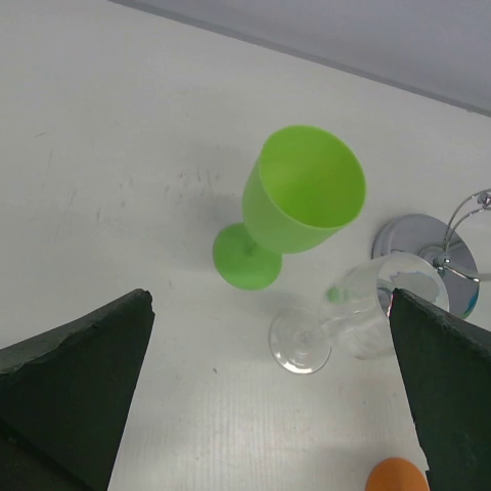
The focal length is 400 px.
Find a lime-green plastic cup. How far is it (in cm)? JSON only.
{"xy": [306, 188], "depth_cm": 34.1}
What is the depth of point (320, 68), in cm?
57.2
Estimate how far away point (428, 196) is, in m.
0.55
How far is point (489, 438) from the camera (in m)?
0.08
